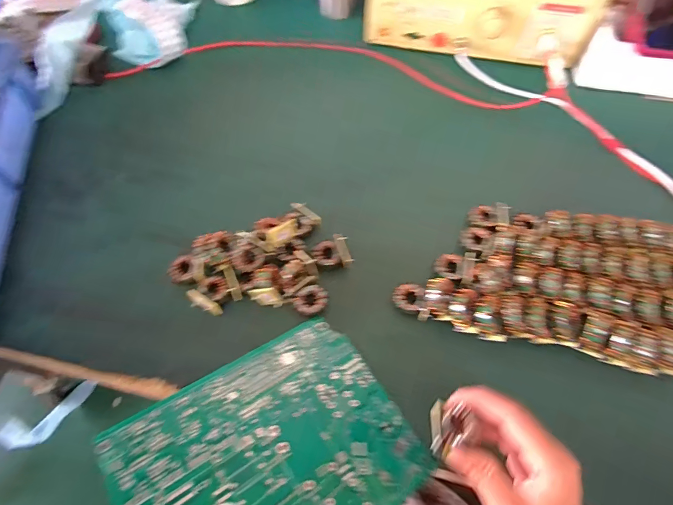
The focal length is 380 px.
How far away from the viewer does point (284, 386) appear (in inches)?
13.68

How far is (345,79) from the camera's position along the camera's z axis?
2.227 feet

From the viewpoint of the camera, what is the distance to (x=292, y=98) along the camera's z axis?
0.657 metres

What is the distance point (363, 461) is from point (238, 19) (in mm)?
701

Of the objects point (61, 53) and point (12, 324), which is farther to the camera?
point (61, 53)

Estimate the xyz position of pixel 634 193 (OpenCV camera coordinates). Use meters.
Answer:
(0.477, -0.094, 0.602)

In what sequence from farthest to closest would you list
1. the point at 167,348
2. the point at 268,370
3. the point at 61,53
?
1. the point at 61,53
2. the point at 167,348
3. the point at 268,370

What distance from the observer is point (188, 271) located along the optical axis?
1.347ft

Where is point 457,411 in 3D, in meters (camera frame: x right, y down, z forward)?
(0.096, 0.126, 0.299)

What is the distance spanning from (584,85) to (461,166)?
0.233m

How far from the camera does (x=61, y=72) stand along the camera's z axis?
1.802 ft

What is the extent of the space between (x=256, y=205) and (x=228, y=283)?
0.997 feet

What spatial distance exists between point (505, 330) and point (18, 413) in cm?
110.2

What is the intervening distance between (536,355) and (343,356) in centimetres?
21.3

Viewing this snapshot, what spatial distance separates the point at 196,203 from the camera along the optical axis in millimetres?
592

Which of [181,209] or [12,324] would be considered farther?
[181,209]

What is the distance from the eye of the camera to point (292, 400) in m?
0.343

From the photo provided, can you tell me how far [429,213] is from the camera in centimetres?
79.3

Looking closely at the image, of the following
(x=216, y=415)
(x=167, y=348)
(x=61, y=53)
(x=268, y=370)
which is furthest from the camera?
(x=61, y=53)

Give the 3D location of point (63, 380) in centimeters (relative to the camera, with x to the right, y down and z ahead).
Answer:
(-70.2, 32.9, 96.7)

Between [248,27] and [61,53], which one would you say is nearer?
[61,53]

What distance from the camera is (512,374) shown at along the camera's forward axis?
1.378ft

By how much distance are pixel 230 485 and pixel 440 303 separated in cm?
24.7
